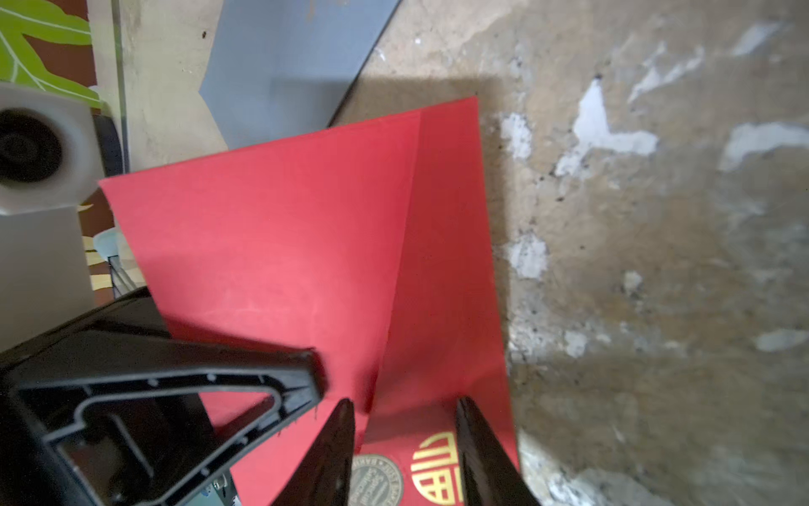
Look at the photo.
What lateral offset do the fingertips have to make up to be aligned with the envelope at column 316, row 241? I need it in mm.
left: 27mm
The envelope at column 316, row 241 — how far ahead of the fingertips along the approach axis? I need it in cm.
1.7cm
